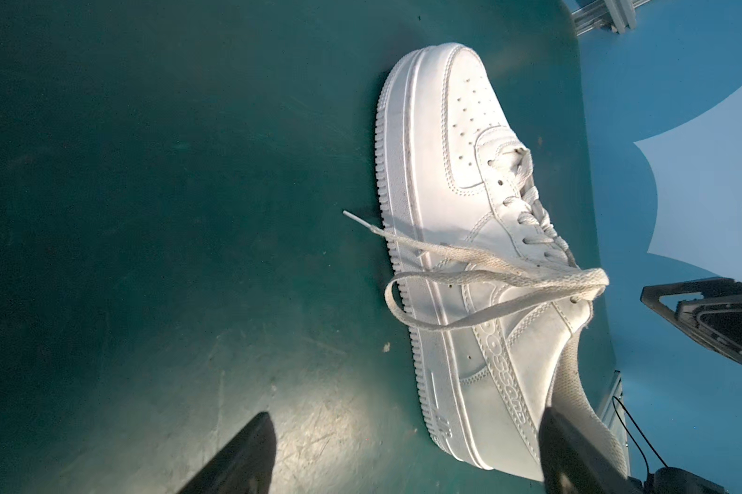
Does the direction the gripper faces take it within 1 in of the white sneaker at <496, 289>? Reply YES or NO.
NO
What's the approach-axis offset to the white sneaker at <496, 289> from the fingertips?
To be level with the white sneaker at <496, 289>, the gripper must still advance 9.0 cm.
